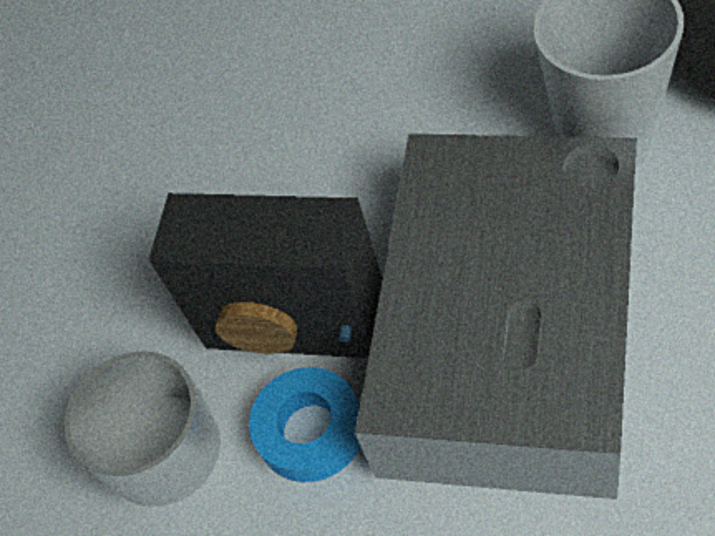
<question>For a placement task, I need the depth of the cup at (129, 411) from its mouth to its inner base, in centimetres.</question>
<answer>Roughly 4.9cm.</answer>
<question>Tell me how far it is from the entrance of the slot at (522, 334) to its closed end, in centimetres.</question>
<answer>Roughly 0.7cm.</answer>
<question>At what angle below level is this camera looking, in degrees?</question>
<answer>Roughly 56°.</answer>
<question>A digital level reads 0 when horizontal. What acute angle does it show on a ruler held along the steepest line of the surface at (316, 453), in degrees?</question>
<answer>Roughly 0°.</answer>
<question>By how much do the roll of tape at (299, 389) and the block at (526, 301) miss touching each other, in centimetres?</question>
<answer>Roughly 1.1cm.</answer>
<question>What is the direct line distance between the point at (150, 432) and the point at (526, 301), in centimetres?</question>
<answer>Roughly 23.7cm.</answer>
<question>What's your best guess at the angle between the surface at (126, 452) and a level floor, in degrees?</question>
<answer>Roughly 0°.</answer>
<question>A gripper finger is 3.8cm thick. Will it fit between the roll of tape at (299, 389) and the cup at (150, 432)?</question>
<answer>Nope.</answer>
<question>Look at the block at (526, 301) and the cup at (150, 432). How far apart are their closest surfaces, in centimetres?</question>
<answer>Roughly 9.2cm.</answer>
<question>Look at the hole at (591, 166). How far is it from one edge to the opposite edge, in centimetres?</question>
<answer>Roughly 3.1cm.</answer>
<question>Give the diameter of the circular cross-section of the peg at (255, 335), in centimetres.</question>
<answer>Roughly 4.7cm.</answer>
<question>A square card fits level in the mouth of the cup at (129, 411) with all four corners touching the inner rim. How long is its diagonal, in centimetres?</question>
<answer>Roughly 6.9cm.</answer>
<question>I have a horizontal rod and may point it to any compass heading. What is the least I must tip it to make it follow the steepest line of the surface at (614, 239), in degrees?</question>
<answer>Roughly 0°.</answer>
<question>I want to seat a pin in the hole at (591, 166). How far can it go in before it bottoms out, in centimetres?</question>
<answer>Roughly 0.9cm.</answer>
